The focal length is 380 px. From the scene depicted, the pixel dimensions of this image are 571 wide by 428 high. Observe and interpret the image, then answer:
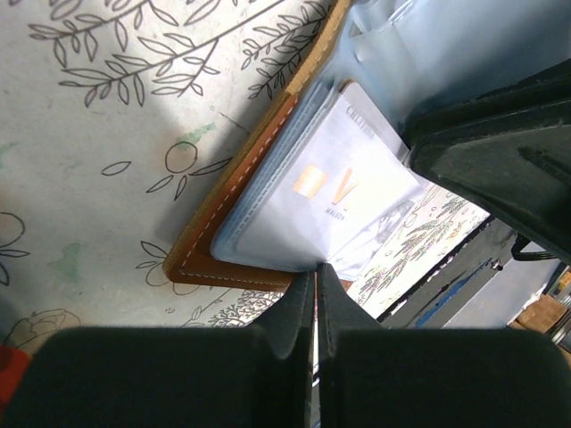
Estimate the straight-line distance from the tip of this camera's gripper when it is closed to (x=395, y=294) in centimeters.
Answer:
10.9

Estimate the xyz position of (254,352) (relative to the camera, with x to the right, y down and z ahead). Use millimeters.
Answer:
(-3, 12, 35)

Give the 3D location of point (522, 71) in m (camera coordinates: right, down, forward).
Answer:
(0.099, -0.060, 0.151)

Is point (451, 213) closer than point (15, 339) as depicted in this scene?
No

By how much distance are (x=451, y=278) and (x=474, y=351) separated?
288 mm

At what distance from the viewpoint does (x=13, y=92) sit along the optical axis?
0.070 m

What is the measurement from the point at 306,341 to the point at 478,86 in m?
0.123

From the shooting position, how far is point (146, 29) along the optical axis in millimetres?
76

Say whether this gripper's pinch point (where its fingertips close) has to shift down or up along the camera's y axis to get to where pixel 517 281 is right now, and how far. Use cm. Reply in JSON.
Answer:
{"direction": "down", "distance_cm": 7.1}

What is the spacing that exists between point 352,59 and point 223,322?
10.0 cm

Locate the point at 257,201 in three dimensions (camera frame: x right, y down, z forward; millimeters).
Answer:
(-7, -3, 106)

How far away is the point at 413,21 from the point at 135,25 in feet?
0.246

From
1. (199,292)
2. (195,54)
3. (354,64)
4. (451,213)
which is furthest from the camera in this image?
(451,213)

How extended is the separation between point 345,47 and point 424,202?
0.358 ft

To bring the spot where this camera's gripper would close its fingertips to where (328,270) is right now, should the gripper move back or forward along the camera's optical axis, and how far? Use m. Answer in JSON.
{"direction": "back", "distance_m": 0.018}

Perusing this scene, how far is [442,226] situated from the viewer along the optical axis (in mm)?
221

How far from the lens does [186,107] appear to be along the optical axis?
0.089 meters

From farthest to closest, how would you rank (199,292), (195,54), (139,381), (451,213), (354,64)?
(451,213)
(199,292)
(354,64)
(195,54)
(139,381)

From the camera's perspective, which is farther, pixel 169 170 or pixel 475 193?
pixel 475 193

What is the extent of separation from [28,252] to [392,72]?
104 mm

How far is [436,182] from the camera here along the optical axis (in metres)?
0.127

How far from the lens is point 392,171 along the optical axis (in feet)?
0.436

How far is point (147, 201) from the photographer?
9.7cm

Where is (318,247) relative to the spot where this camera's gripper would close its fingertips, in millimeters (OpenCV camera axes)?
(-1, -9, -14)

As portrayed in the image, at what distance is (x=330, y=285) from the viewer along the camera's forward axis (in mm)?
113

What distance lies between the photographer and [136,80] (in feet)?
0.261

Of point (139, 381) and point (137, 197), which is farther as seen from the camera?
point (137, 197)
